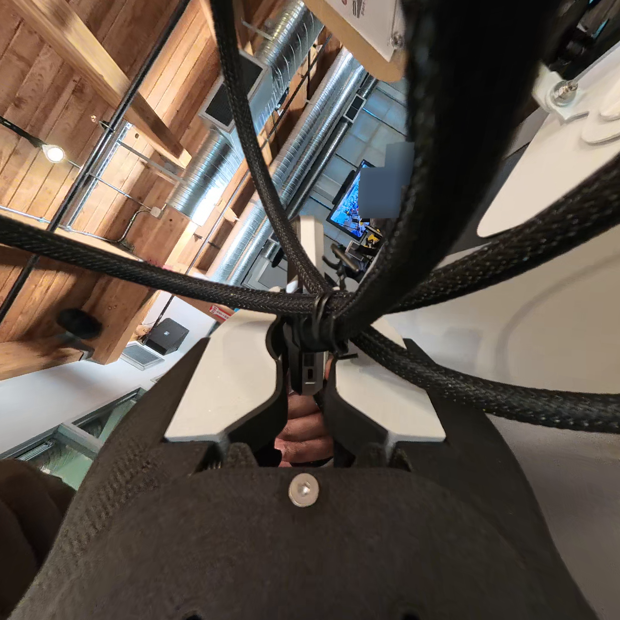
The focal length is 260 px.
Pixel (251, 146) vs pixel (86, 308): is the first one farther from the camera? No
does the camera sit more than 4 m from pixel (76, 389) No
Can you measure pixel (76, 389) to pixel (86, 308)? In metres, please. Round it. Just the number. 1.0
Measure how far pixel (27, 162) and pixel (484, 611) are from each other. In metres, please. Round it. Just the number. 2.9
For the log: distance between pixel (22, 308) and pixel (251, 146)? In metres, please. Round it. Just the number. 3.5
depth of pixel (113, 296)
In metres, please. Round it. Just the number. 3.1
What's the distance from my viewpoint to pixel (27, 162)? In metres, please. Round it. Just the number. 1.9
